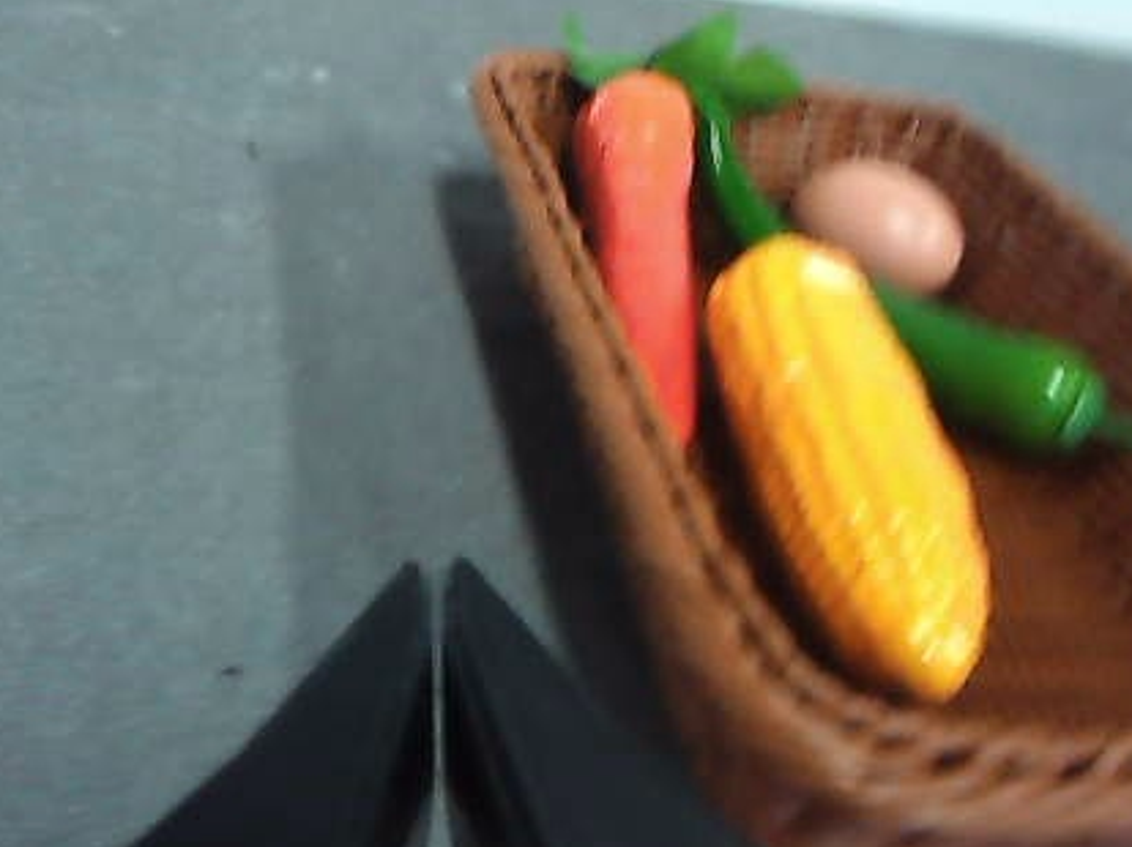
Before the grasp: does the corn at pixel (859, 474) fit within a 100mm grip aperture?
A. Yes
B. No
A. Yes

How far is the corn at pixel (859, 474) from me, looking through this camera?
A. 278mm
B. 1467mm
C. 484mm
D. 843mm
A. 278mm

